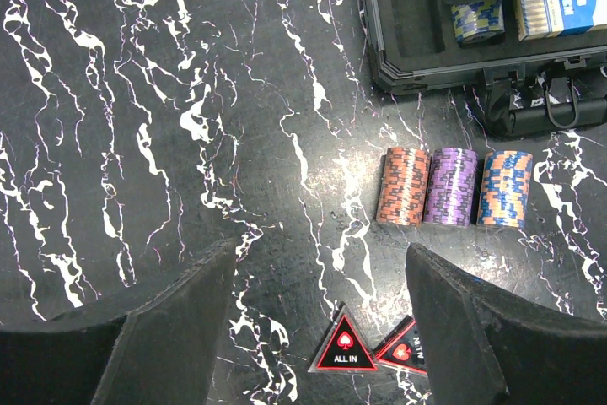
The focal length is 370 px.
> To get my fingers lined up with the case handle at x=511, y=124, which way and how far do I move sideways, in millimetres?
Right: 176mm
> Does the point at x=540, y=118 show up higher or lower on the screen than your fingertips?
Higher
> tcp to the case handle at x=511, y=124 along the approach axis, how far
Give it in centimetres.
Around 19.2cm
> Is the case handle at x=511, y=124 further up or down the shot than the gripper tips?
Up
